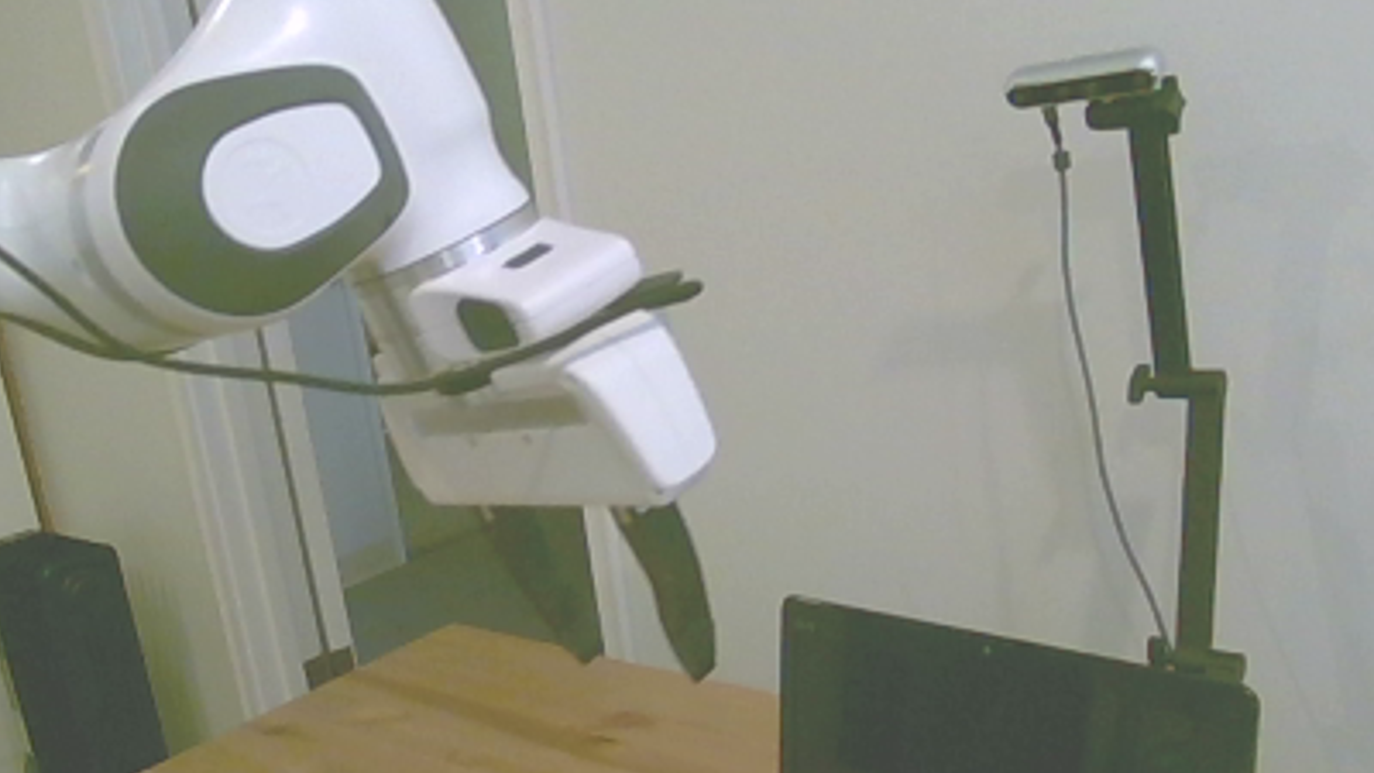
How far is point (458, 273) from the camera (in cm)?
55.6
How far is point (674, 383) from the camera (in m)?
0.55
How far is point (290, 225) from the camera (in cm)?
49.2
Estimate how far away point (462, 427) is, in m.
0.63
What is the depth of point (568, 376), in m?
0.54
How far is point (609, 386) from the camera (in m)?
0.53
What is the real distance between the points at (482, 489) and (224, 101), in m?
0.23
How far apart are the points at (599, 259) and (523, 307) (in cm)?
4.1
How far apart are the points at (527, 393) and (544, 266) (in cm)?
6.2
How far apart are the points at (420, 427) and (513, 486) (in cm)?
6.8
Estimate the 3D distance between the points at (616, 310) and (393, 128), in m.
0.11
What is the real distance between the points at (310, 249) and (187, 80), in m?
0.07
